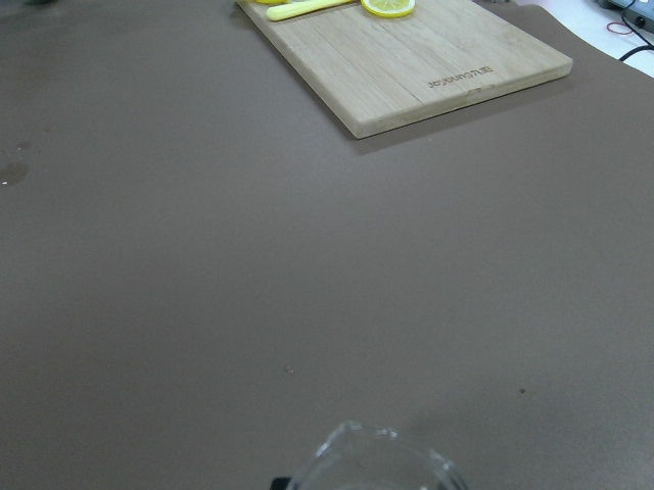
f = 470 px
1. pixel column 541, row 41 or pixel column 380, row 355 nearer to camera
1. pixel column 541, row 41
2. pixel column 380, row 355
2
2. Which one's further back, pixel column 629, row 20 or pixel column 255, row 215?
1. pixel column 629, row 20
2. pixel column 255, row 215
1
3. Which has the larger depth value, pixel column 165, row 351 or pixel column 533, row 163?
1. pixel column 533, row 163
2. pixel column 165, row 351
1
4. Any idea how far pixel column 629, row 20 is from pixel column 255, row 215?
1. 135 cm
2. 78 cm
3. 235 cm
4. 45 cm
2
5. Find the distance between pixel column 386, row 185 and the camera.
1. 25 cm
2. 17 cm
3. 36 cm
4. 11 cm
3
